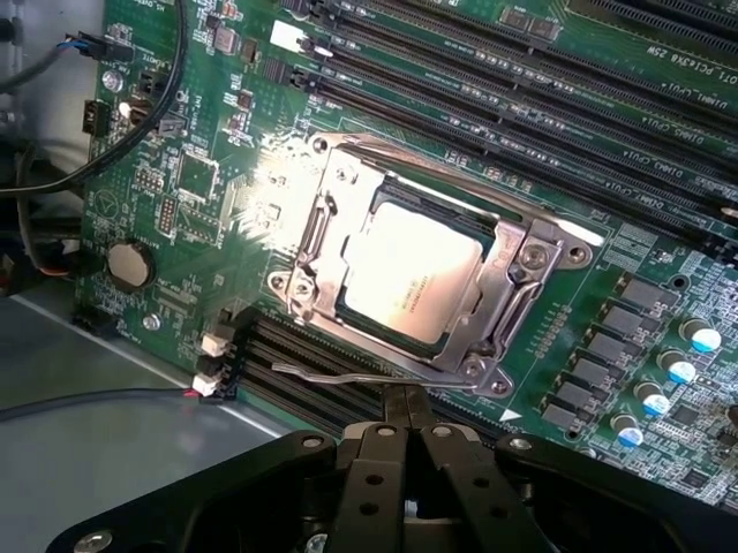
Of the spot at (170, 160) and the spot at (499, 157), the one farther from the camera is the spot at (170, 160).
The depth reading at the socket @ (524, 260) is 14.7 centimetres.
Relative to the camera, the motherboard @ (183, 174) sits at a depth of 17.9 centimetres.
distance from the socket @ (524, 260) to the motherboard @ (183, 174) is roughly 13.2 centimetres
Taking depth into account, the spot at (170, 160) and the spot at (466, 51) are 11.8 centimetres apart.
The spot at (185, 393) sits 19.5 centimetres from the camera.
